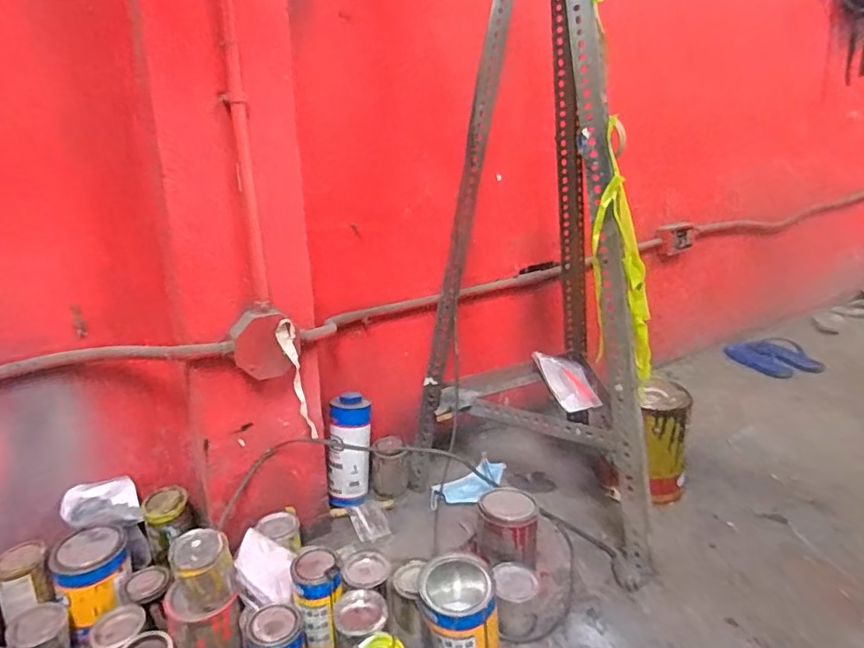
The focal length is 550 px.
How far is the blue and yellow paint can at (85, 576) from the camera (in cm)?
83.4
